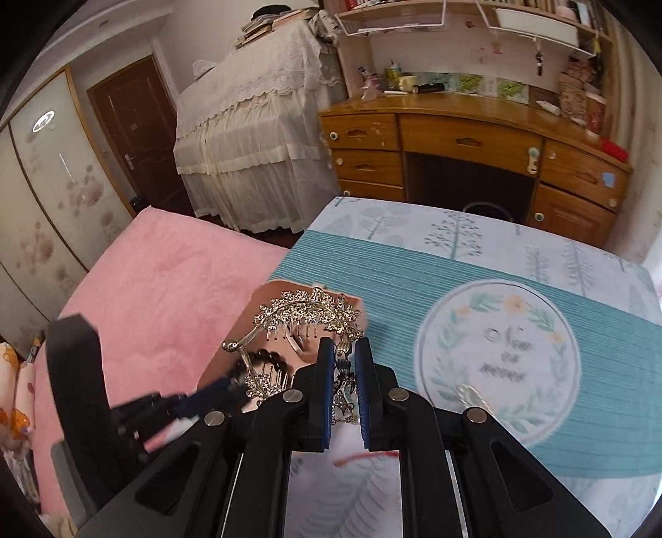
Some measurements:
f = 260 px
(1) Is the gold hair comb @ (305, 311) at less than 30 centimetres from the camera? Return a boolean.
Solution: true
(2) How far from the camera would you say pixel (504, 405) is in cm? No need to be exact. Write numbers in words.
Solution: nineteen centimetres
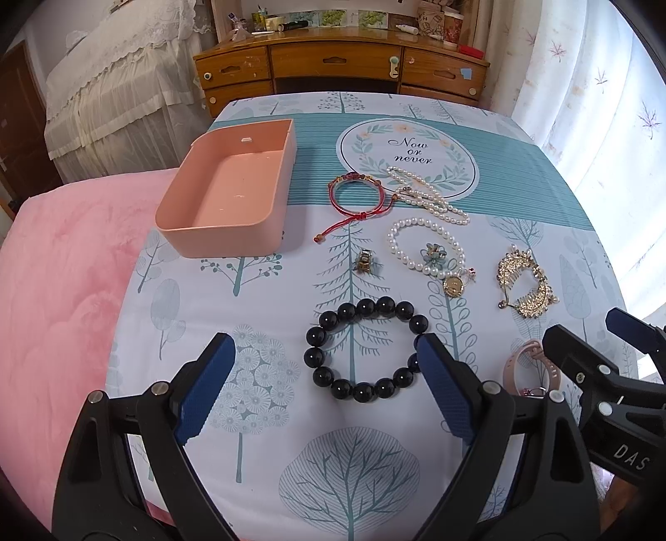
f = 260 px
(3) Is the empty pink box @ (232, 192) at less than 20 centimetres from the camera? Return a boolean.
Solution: false
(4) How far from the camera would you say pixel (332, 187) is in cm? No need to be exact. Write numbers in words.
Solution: twenty-seven centimetres
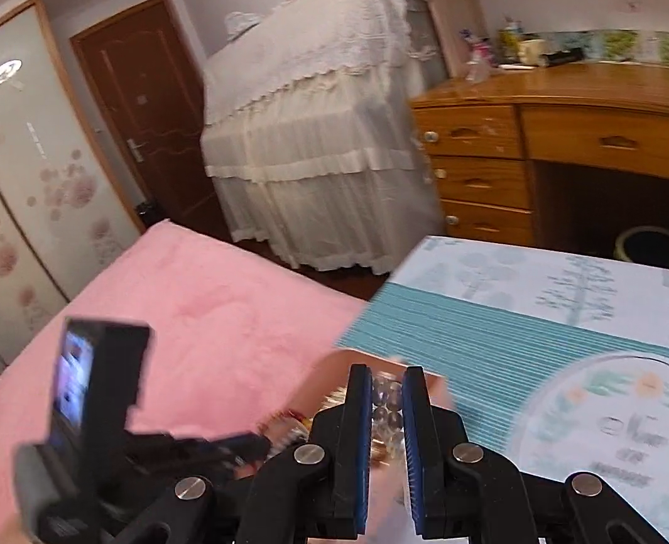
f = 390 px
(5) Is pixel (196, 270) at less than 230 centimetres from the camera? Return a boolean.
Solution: true
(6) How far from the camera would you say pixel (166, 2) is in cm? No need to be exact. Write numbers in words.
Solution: two hundred forty-seven centimetres
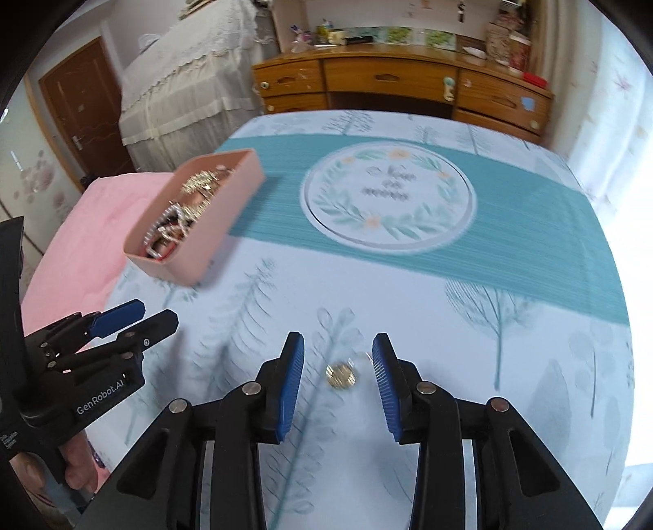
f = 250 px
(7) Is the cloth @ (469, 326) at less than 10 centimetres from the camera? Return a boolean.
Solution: false
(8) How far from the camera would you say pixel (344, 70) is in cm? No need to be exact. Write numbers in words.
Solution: seventy centimetres
